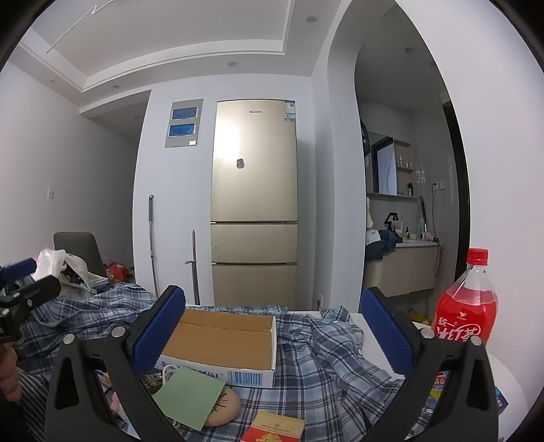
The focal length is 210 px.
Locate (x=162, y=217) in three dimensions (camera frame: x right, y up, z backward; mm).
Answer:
(-972, 86, -1679)

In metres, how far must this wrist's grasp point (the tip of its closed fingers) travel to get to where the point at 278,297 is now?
1.178

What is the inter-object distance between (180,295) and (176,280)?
6.057ft

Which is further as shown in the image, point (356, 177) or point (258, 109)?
point (356, 177)

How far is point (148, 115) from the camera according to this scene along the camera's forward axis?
1.638m

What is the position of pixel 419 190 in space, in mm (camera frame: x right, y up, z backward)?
(1556, 389, -1779)

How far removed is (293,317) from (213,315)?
0.584 feet

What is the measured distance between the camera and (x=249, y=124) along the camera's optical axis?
3.937ft

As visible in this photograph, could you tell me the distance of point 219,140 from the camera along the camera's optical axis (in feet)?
3.920

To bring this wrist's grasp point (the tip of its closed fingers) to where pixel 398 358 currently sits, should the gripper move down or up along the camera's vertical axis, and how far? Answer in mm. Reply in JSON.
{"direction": "down", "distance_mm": 17}

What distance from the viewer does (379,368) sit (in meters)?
0.260

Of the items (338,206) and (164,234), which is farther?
(164,234)

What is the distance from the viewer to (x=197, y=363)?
23.7 cm

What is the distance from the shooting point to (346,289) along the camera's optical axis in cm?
134.5

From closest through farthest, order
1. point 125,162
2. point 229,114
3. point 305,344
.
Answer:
point 305,344
point 229,114
point 125,162

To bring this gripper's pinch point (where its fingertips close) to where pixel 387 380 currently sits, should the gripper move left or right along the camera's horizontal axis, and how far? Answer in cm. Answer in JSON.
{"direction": "right", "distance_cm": 17.6}

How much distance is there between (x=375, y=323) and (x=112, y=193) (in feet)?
12.204

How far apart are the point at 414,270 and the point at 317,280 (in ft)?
2.702

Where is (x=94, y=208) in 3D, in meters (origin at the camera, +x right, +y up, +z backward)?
(-2.618, 0.274, -2.265)

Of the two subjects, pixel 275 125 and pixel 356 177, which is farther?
pixel 356 177

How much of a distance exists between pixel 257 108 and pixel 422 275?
1775 mm

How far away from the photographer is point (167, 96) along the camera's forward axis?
5.386 ft

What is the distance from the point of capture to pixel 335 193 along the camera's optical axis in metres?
1.322

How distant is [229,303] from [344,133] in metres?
1.383

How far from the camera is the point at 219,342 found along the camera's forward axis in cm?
35.7

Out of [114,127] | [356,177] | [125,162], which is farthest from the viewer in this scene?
[125,162]

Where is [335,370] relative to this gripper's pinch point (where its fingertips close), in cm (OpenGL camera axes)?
(8.9, -16.6, -10.5)
